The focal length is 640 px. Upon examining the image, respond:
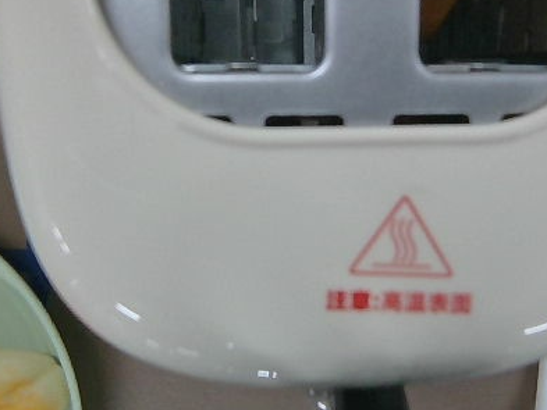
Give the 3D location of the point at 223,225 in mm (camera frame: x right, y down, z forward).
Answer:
(-8, 3, 111)

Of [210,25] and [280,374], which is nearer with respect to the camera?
[280,374]

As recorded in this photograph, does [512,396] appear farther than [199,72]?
Yes

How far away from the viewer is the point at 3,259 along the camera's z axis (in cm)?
27.2

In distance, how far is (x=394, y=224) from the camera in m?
0.110

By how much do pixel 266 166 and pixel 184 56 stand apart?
25 millimetres

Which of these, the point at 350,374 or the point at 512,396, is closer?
the point at 350,374

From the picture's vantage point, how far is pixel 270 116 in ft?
0.366

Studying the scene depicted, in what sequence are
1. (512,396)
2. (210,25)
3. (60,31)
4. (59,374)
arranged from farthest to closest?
(512,396) > (59,374) > (210,25) > (60,31)

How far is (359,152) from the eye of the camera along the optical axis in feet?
0.356

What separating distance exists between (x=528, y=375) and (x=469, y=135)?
0.209 meters

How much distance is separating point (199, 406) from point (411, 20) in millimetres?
219

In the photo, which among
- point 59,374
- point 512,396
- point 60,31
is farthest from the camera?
point 512,396

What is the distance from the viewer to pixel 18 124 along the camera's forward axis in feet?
0.362

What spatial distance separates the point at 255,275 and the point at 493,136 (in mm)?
48

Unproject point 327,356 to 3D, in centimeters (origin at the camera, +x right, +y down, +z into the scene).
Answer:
(1.0, 2.7, 11.5)

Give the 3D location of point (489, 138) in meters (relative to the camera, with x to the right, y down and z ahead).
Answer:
(0.037, -0.011, 0.108)

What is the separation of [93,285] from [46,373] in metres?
0.161

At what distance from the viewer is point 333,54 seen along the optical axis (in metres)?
0.109

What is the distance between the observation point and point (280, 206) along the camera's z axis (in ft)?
0.360

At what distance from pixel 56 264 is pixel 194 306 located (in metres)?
0.025

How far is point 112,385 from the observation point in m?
0.281

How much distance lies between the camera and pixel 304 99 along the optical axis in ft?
0.363
